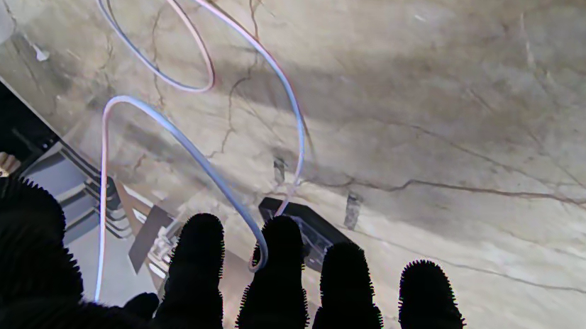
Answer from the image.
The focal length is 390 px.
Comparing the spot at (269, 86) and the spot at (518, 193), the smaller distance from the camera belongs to the spot at (518, 193).
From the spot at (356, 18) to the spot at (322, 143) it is 83 millimeters.
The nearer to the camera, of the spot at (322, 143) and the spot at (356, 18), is the spot at (356, 18).
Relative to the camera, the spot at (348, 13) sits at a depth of 127 millimeters.
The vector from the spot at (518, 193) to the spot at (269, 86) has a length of 113 millimeters.
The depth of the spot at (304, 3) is 134 millimeters.
